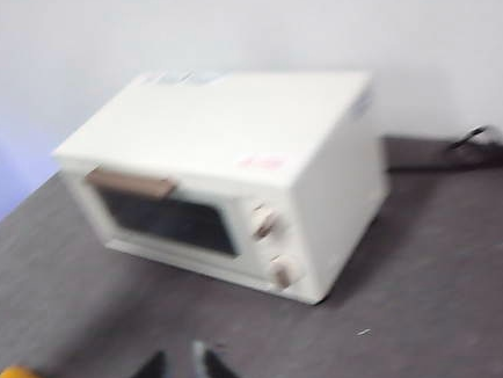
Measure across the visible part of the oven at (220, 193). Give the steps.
True size ≈ 26.5 cm
Endpoints: (220, 75), (220, 278)
Apparent size = 278 − 75 = 203 px
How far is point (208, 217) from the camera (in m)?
0.60
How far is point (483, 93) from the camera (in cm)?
69.6
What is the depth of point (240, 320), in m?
0.65
